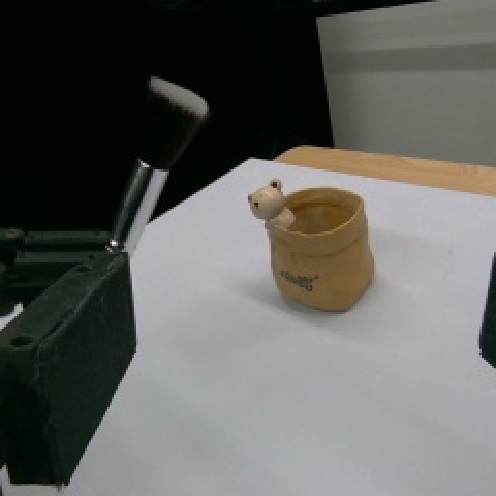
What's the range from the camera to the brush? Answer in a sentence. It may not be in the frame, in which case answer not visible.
The distance from the camera to the brush is 17.1cm.
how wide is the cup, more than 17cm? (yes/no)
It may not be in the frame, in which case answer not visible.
No.
